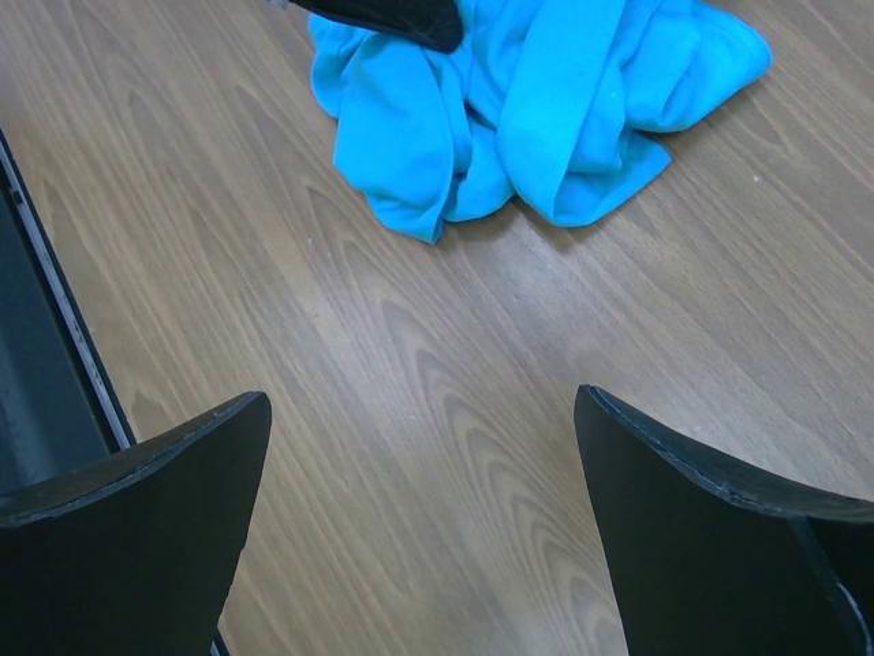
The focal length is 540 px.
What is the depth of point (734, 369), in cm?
25.2
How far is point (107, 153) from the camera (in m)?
0.39
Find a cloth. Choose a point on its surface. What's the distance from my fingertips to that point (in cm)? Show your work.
Where the fingertips would meet: pixel (420, 401), depth ≈ 14.9 cm
Cloth: pixel (536, 112), depth ≈ 24.3 cm
Forward = object depth − fingertip depth = 24.3 − 14.9 = 9.4 cm
Right of the fingertips ≈ 4.9 cm
Down from the fingertips ≈ -11.8 cm
Distance = √(forward² + right² + down²) = √(9.4² + 4.9² + (-11.8)²) = 15.9 cm
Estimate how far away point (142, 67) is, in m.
0.39
